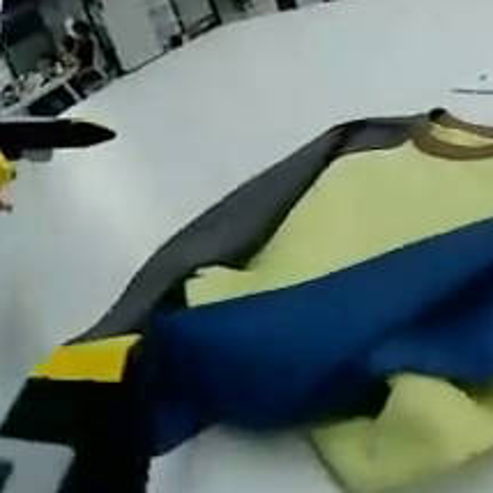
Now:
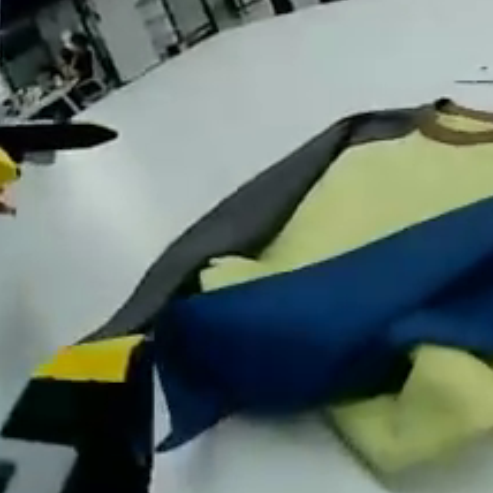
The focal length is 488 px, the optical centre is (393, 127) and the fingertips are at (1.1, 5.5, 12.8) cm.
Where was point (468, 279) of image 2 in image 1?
[452, 304]
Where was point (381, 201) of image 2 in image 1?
[371, 214]
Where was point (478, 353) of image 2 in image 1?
[455, 381]
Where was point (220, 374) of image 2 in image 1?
[202, 388]
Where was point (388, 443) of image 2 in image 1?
[363, 466]
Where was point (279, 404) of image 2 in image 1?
[259, 420]
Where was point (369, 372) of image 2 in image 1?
[348, 395]
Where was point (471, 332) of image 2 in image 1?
[450, 360]
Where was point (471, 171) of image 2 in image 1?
[462, 188]
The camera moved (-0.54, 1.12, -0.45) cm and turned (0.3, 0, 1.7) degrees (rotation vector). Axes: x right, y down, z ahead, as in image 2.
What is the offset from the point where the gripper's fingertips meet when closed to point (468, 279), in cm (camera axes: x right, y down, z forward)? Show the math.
Same point in image 1: (452, 304)
Lens distortion: too large to triangulate
Depth by eye ≈ 20.6 cm
Right of the camera ≈ 3.3 cm
Down from the camera ≈ 6.7 cm
From the fingertips = (right, down, depth) − fingertips = (3.3, 6.7, 20.6) − (1.1, 5.5, 12.8) = (2.2, 1.2, 7.8) cm
If I closed now, would that point be between the fingertips? no
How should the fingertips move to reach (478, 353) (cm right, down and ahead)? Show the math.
Same point in image 1: (455, 381)
Lens distortion: too large to triangulate
Depth by eye ≈ 17.9 cm
Right of the camera ≈ 3.4 cm
Down from the camera ≈ 9.1 cm
From the fingertips = (right, down, depth) − fingertips = (3.4, 9.1, 17.9) − (1.1, 5.5, 12.8) = (2.3, 3.6, 5.1) cm
If I closed now, would that point be between the fingertips? no
